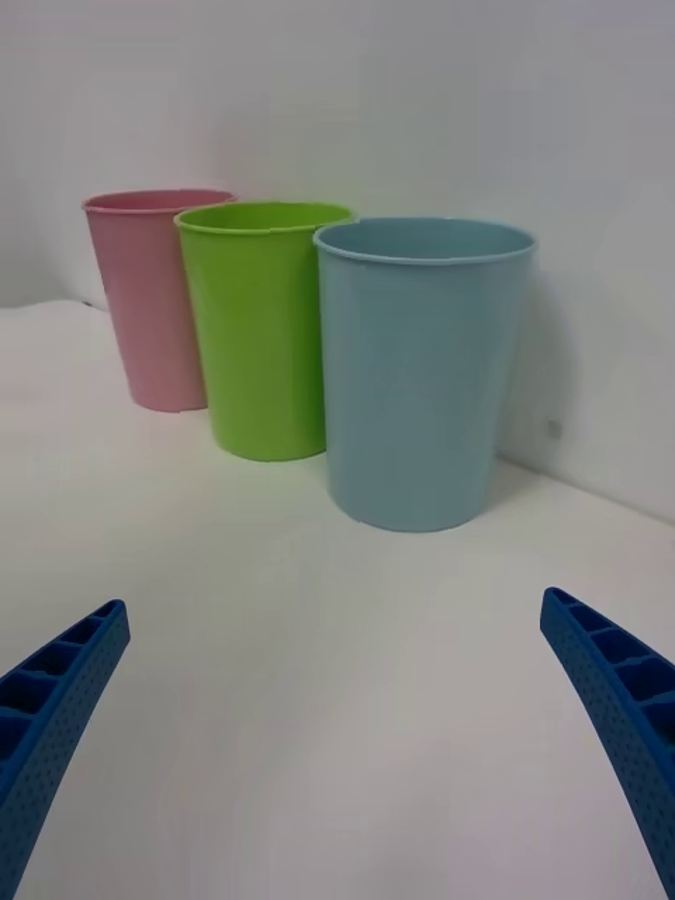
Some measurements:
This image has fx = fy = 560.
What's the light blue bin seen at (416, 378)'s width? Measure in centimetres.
Something like 14.1 cm.
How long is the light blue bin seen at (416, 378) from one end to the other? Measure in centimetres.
26.8 cm or so.
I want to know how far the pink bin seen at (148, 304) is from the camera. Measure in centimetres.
58.1 cm.
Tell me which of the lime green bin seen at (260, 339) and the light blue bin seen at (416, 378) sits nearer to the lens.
I'd say the light blue bin.
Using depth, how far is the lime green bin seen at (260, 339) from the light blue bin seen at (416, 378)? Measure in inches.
6.5 in
